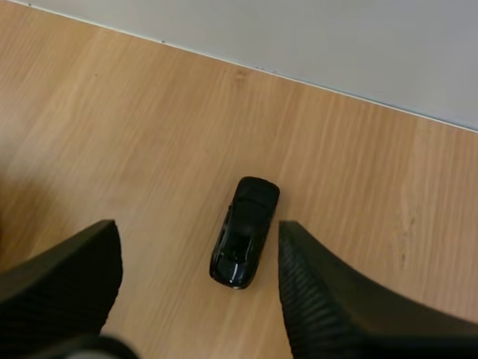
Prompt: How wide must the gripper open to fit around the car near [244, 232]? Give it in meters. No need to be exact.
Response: 0.03 metres.

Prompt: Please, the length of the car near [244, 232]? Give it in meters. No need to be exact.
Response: 0.07 metres.

